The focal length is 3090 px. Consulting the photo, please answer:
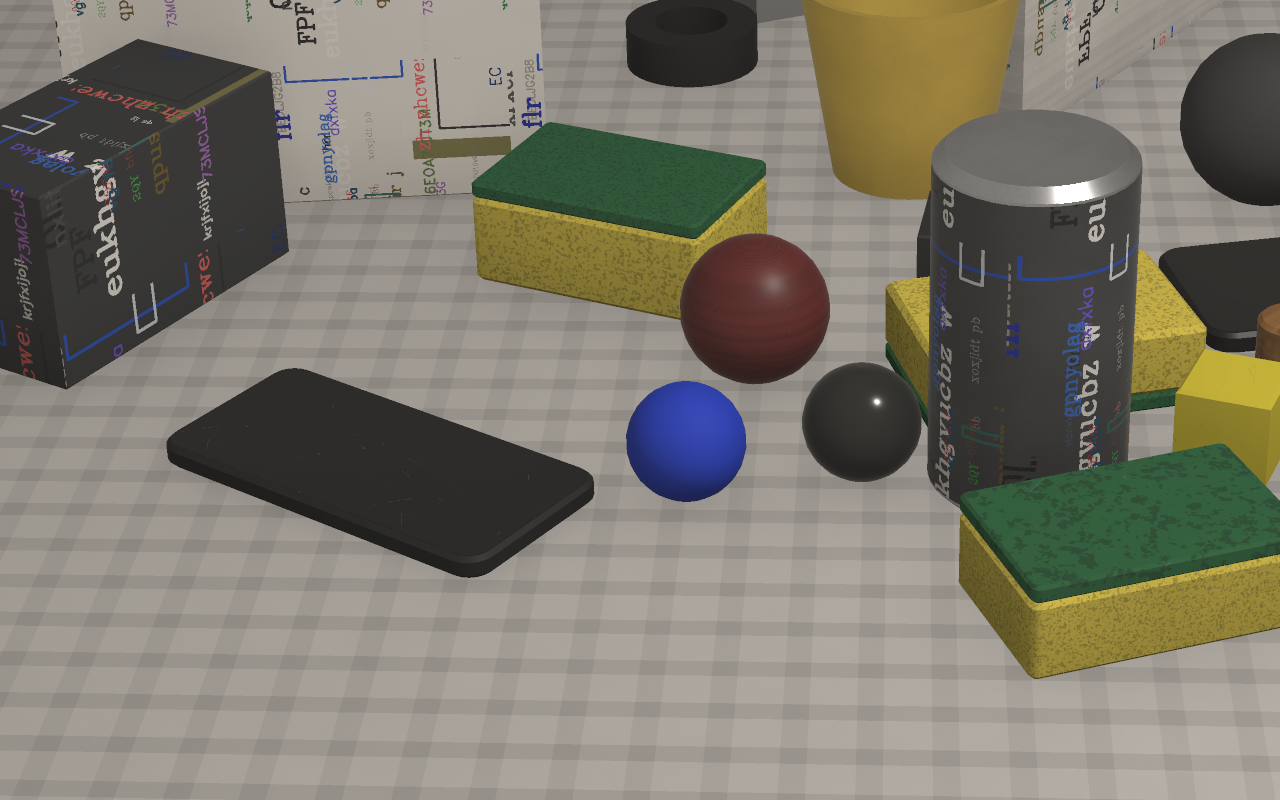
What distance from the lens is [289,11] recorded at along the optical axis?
119.8 cm

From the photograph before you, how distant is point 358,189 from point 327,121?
3.2 centimetres

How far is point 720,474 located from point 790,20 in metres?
0.427

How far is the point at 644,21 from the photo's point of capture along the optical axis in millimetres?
1342

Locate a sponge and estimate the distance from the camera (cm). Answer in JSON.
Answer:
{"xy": [1123, 559], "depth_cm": 92.4}

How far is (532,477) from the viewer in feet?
3.372

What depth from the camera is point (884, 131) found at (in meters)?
1.204

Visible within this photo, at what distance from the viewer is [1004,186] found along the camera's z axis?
37.36 inches

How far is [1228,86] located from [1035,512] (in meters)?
0.289

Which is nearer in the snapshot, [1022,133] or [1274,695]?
[1274,695]

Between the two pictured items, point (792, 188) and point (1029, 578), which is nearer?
point (1029, 578)

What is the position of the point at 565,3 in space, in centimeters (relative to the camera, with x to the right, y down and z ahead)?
(-3.4, -18.1, 141.4)

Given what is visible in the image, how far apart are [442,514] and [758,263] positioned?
147mm

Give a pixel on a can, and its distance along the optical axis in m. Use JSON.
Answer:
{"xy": [1030, 298], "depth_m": 0.961}

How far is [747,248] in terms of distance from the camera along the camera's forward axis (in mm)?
1072

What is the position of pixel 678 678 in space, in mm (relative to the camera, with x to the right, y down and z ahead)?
(12, 84, 937)

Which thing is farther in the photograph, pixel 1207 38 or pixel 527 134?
pixel 1207 38

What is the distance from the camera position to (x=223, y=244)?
1.163m

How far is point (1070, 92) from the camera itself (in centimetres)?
129.0
